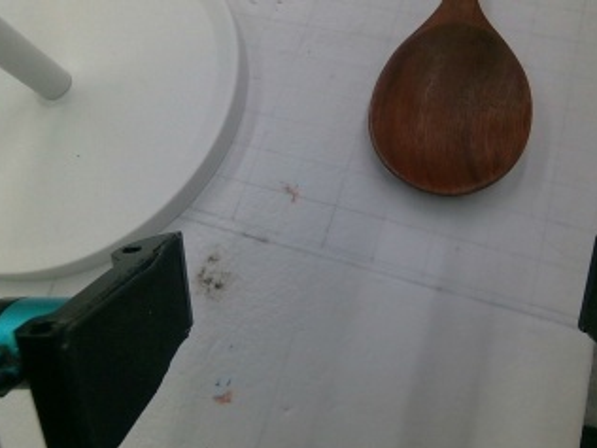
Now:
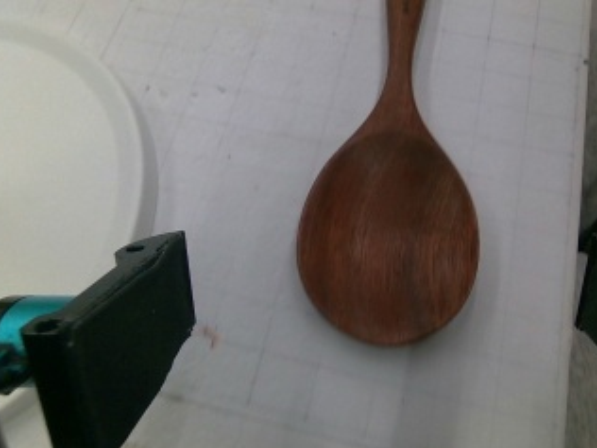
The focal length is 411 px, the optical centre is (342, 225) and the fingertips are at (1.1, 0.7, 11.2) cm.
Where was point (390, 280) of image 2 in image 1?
[449, 147]
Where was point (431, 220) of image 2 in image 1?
[488, 99]
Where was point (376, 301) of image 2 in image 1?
[437, 162]
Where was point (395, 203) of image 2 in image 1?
[456, 84]
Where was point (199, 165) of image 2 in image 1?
[283, 58]
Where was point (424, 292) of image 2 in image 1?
[480, 155]
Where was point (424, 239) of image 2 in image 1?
[481, 114]
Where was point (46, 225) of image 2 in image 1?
[158, 105]
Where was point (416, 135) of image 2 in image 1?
[478, 25]
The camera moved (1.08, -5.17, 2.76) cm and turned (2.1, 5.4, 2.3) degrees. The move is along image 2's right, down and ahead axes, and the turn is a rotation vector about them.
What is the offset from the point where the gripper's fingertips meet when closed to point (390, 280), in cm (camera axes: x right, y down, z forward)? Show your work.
Match in image 1: (449, 147)
Lens distortion: small
Without the rotation = (449, 147) rotated by (-2.1, -5.4, -2.3) degrees = (405, 161)
Parallax in y = 161 − 280 = -119 px
Pixels from centre = 161 − 225 = -64 px
Depth = (focal length × move down − pixels from centre × move ahead) / parallax = (411 × (-5.17) − (-64) × 2.76) / (-119) = (-2124.87 − (-176.64)) / (-119) = -1948.23 / (-119) = 16.4 cm
Right of the camera = (x − centre x) × depth / focal length = (390 − 342) × 16.4 / 411 = 1.9 cm
Down from the camera = (y − centre y) × depth / focal length = (280 − 225) × 16.4 / 411 = 2.2 cm
Offset = (right, down, depth) − fingertips = (1.9, 2.2, 16.4) − (1.1, 0.7, 11.2) = (0.8, 1.5, 5.2) cm
Between the fingers? no
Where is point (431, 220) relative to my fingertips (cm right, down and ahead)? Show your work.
Match in image 1: (488, 99)
Lens distortion: small
Without the rotation = (488, 99) rotated by (-2.1, -5.4, -2.3) degrees = (440, 114)
Parallax in y = 114 − 220 = -106 px
Pixels from centre = 114 − 225 = -111 px
Depth = (focal length × move down − pixels from centre × move ahead) / parallax = (411 × (-5.17) − (-111) × 2.76) / (-106) = (-2124.87 − (-306.36)) / (-106) = -1818.51 / (-106) = 17.2 cm
Right of the camera = (x − centre x) × depth / focal length = (431 − 342) × 17.2 / 411 = 3.7 cm
Down from the camera = (y − centre y) × depth / focal length = (220 − 225) × 17.2 / 411 = -0.2 cm
Offset = (right, down, depth) − fingertips = (3.7, -0.2, 17.2) − (1.1, 0.7, 11.2) = (2.6, -0.9, 6.0) cm
Between the fingers? no
